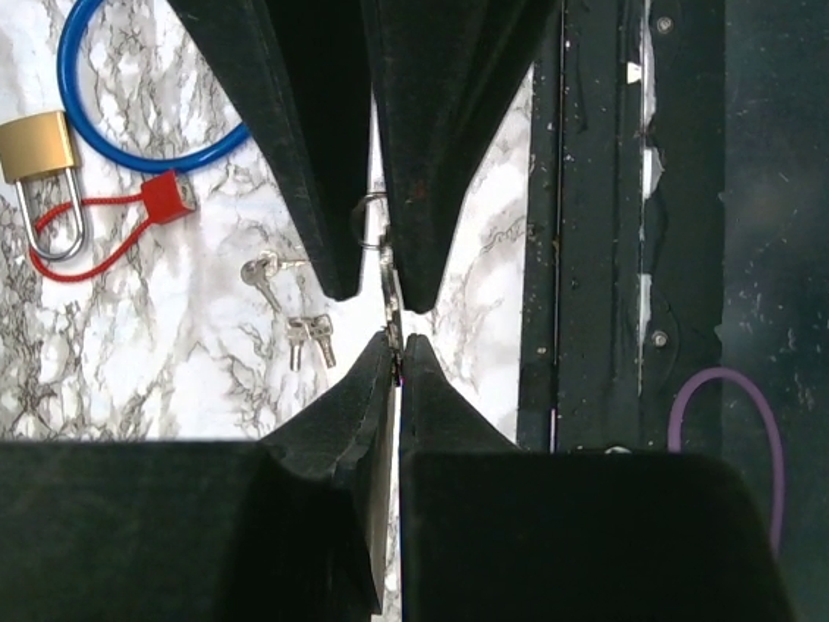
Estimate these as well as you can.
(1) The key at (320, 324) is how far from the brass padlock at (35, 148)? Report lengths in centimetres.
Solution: 25.8 cm
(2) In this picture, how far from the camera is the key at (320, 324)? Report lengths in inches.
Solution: 17.5 in
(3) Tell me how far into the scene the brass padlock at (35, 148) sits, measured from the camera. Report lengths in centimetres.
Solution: 43.9 cm
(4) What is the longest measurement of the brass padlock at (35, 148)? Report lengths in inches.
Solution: 4.5 in
